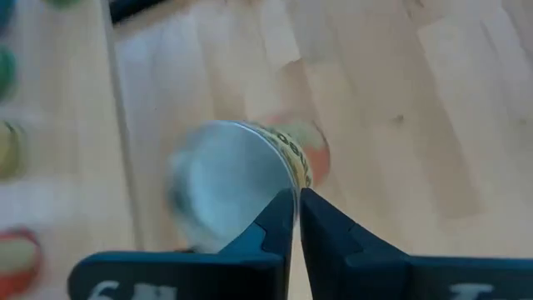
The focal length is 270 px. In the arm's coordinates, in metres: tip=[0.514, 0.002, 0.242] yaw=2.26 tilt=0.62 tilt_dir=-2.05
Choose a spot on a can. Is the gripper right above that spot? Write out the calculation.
Can: pixel (10, 130)
Where the gripper would land: (330, 207)
Gap right in the picture ≈ -0.309 m
Gap up in the picture ≈ 0.078 m
Picture right, in the arm's axes = (cos(yaw), sin(yaw)) = (cos(2.26), sin(2.26)) = (-0.636, 0.772)
Picture up, in the arm's axes = (-sin(yaw), cos(yaw)) = (-0.772, -0.636)
Move = gap right × picture right + gap up × picture up = -0.309 × (-0.636, 0.772) + 0.078 × (-0.772, -0.636) = (0.136, -0.288) m
Goal = tip + move = (0.514, 0.002) + (0.136, -0.288) = (0.650, -0.286) m
Distance to move = √(0.136² + (-0.288)²) = 0.318 m
Lined up (within 0.02 m)? 0.318 ≥ 0.02, so no
